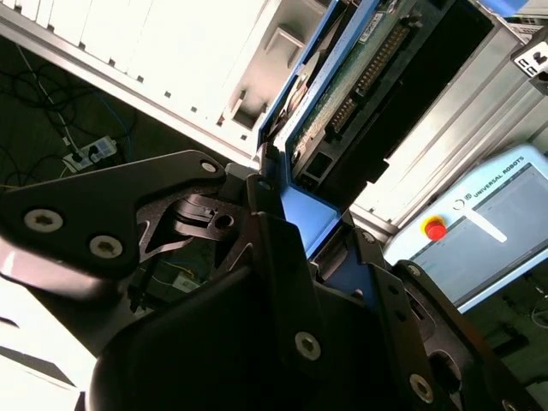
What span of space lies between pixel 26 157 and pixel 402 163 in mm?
1520

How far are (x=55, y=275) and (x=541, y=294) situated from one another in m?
2.253

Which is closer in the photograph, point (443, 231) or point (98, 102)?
point (443, 231)

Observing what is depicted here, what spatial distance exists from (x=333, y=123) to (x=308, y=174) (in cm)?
2.1

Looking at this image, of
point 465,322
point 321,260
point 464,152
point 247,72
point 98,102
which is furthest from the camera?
point 98,102

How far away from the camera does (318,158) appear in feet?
0.426

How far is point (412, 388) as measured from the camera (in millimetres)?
70

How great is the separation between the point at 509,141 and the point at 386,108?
48.4cm

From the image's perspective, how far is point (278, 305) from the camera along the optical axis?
0.071m

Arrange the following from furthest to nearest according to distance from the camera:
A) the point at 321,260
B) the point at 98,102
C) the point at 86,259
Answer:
the point at 98,102
the point at 321,260
the point at 86,259

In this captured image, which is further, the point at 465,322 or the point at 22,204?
the point at 465,322

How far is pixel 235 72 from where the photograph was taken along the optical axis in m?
0.446

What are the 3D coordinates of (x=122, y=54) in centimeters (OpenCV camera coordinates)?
(-19.4, -19.3, 43.4)

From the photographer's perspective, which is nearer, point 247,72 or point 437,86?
point 437,86

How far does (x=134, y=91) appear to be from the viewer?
0.462 meters

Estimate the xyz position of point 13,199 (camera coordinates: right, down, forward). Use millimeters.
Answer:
(-52, -1, 67)

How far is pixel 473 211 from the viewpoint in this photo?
1.691ft

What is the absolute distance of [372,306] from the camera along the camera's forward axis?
9.3 centimetres

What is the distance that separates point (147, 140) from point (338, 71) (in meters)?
1.353

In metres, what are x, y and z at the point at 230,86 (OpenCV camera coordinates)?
(-0.057, -0.157, 0.455)

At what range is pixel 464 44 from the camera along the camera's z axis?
0.105 meters

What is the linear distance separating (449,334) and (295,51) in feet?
1.298

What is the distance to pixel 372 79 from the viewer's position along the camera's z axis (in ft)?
0.380
